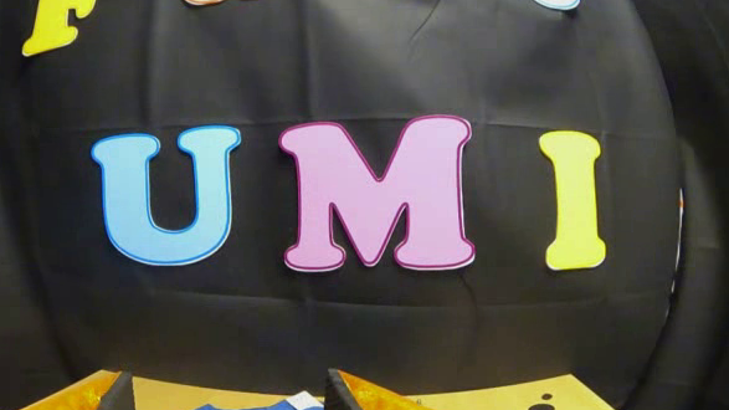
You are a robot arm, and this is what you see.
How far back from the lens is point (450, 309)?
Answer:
76.4 centimetres
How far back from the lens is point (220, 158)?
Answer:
75.0 centimetres
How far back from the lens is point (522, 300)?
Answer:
76.7 centimetres
